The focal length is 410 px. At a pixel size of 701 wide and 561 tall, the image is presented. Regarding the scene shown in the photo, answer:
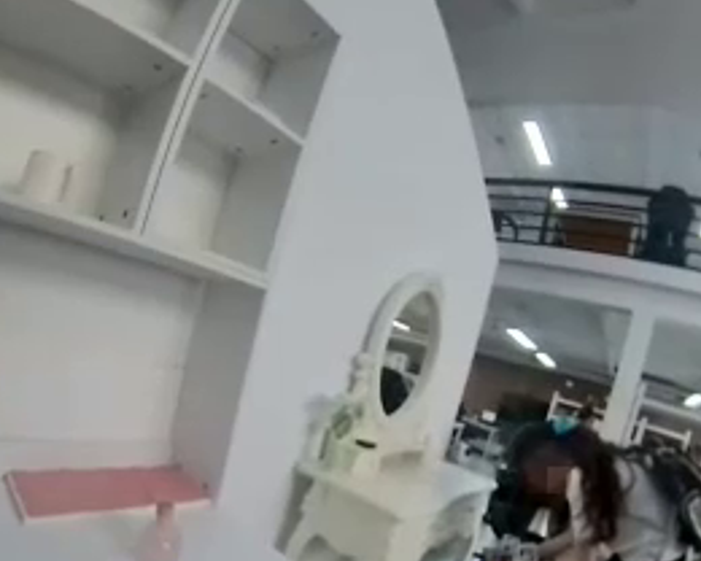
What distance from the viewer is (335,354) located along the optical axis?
1430mm

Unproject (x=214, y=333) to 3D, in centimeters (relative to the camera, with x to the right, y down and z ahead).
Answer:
(-31.6, 11.2, 91.8)

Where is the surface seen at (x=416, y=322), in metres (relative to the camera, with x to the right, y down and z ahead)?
(0.307, 0.186, 1.888)

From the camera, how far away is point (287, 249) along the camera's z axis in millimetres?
1204

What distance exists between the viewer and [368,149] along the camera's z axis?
1.444 metres

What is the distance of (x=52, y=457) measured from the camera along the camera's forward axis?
0.680m

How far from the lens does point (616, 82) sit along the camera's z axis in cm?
327.5

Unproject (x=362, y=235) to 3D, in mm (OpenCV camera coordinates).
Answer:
(42, -157, 1475)

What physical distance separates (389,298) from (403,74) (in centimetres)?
84.9

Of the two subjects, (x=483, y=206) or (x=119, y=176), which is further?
(x=483, y=206)

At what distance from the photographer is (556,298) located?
159.13 inches

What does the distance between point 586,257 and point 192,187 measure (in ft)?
12.819

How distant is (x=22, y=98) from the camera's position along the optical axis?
0.652m

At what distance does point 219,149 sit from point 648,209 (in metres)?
4.568

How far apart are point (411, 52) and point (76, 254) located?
1395 mm

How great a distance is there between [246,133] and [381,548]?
45.76 inches

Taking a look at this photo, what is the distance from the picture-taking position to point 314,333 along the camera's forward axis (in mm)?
1328

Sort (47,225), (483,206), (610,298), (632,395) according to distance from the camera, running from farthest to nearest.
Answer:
(610,298) → (632,395) → (483,206) → (47,225)

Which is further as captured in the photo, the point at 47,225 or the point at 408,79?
the point at 408,79

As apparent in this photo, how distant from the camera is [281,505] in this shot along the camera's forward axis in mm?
1277

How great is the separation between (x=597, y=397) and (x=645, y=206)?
232.0 centimetres

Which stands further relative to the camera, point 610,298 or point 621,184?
point 621,184

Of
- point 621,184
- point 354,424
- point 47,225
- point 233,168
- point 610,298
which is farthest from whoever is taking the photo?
point 621,184
